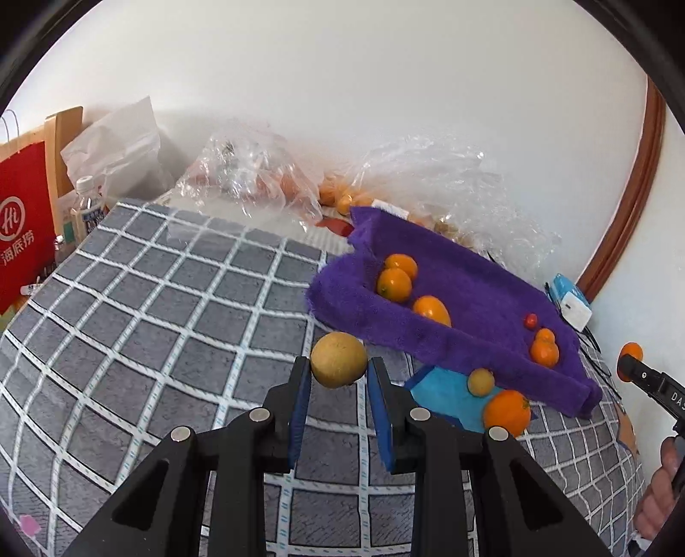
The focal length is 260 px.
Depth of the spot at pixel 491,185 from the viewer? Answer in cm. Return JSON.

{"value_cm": 40.2}

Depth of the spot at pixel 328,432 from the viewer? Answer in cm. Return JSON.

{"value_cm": 13.9}

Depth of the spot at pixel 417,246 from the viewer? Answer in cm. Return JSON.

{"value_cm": 34.5}

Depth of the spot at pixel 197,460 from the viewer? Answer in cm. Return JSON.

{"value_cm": 5.7}

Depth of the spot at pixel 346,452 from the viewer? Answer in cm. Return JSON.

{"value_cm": 13.2}

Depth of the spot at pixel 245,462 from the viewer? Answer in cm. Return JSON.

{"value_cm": 5.4}

